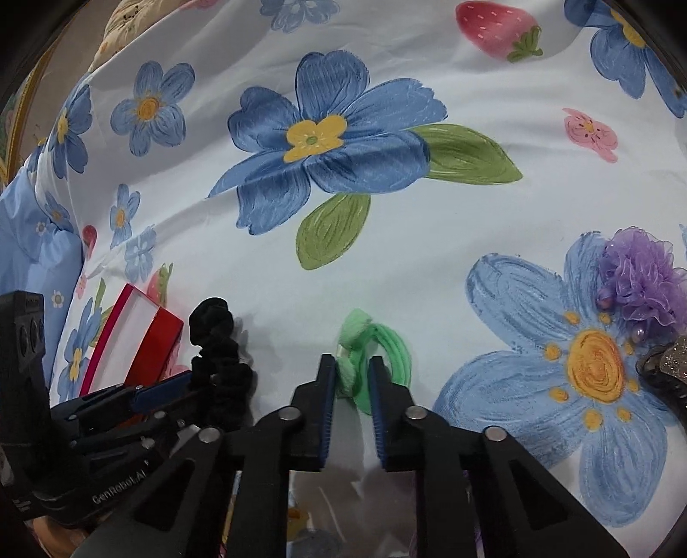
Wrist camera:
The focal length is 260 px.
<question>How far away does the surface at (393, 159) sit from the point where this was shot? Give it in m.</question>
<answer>approx. 0.200 m</answer>
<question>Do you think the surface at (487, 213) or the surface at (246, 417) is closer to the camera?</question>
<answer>the surface at (246, 417)</answer>
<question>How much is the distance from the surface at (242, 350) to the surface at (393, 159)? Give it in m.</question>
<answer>approx. 0.188 m</answer>
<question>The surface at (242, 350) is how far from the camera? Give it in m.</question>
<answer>approx. 0.162 m</answer>
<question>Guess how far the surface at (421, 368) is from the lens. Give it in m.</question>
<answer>approx. 0.119 m</answer>
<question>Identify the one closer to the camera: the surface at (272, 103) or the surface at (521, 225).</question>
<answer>the surface at (521, 225)</answer>
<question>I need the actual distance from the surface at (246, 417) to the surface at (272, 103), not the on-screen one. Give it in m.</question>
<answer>approx. 0.354 m</answer>
